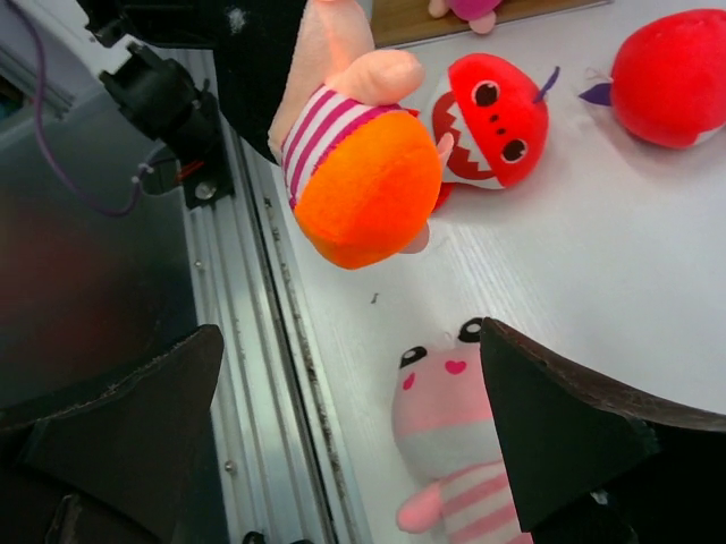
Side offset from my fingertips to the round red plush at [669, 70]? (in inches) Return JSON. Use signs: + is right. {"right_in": 10.1}
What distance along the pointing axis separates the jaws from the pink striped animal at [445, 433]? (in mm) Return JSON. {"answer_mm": 36}
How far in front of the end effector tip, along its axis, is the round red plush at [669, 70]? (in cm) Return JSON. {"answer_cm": 28.0}
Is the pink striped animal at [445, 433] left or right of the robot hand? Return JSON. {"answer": "right"}
